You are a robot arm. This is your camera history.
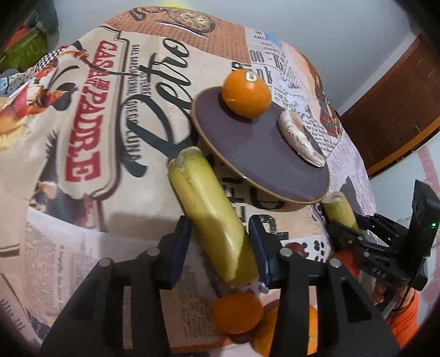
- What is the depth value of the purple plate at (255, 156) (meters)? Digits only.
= 0.181
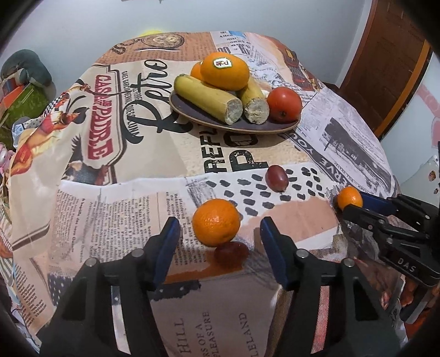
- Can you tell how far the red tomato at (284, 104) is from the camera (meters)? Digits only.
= 0.185
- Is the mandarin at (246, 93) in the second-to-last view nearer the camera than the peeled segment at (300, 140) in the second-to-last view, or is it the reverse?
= mandarin
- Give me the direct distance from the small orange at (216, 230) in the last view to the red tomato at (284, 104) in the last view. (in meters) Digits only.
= 0.166
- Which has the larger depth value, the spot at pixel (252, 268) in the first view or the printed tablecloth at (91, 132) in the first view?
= printed tablecloth at (91, 132) in the first view
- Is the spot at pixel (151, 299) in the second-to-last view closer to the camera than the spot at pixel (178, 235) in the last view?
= Yep
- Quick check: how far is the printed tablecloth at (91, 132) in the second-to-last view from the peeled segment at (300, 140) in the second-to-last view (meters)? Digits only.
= 0.244
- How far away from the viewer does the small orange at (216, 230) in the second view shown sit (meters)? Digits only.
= 0.115
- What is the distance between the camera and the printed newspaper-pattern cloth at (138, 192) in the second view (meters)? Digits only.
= 0.152
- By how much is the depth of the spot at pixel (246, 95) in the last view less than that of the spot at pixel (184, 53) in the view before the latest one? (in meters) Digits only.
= 0.042
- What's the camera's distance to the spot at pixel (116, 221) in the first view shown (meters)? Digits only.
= 0.111
